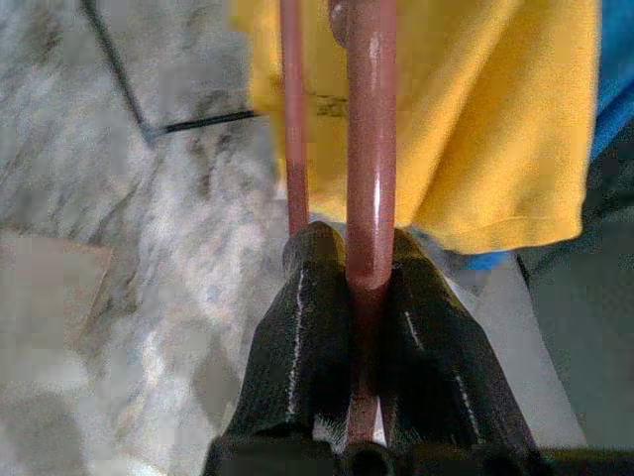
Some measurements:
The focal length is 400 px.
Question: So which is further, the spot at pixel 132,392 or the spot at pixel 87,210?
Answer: the spot at pixel 87,210

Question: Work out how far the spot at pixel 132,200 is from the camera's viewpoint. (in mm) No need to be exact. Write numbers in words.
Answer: eight hundred seventy millimetres

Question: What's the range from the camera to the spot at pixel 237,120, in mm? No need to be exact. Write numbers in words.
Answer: nine hundred forty-seven millimetres

